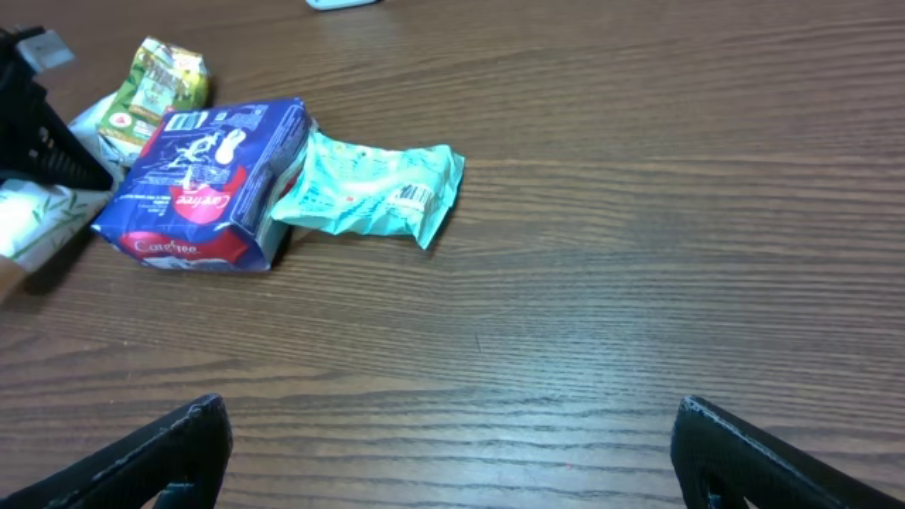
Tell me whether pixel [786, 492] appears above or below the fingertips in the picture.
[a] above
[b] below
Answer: b
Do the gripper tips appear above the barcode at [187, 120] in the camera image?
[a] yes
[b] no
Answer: b
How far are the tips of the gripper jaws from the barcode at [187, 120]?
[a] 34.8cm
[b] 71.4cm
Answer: a
